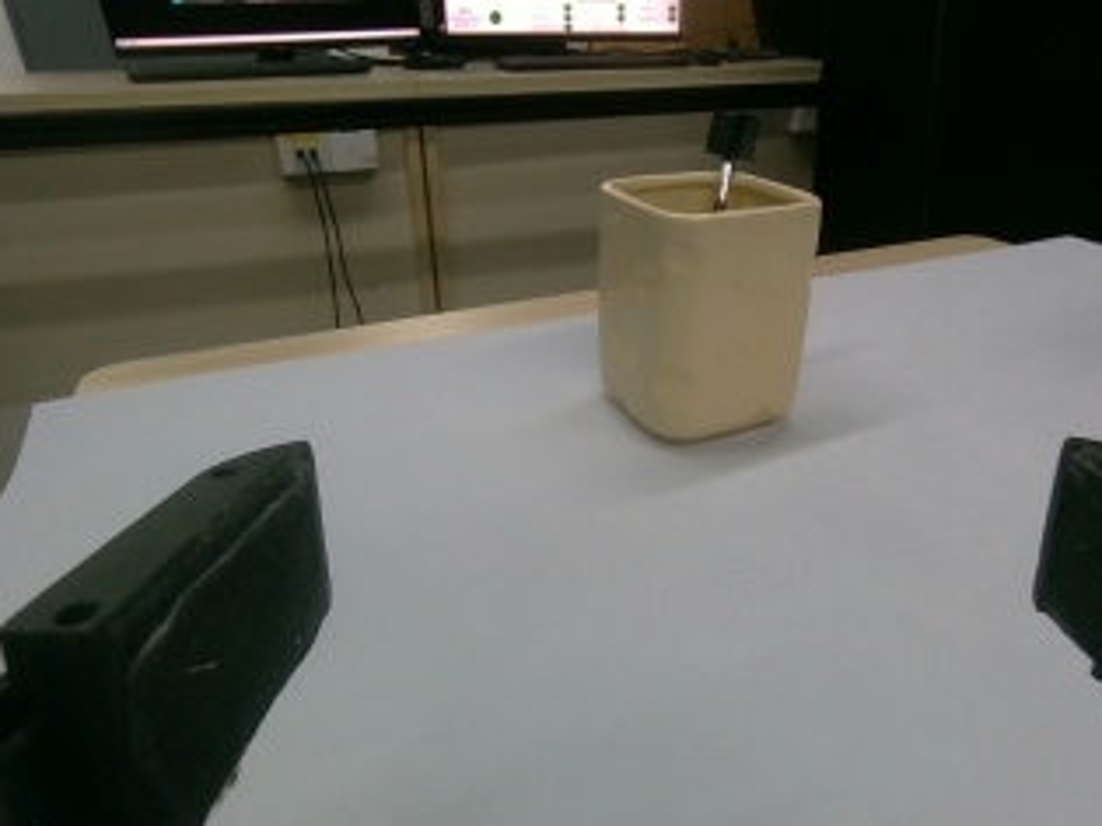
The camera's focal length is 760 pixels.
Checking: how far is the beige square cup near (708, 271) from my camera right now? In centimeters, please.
31.2 centimeters
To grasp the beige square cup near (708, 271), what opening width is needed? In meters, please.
0.096 meters
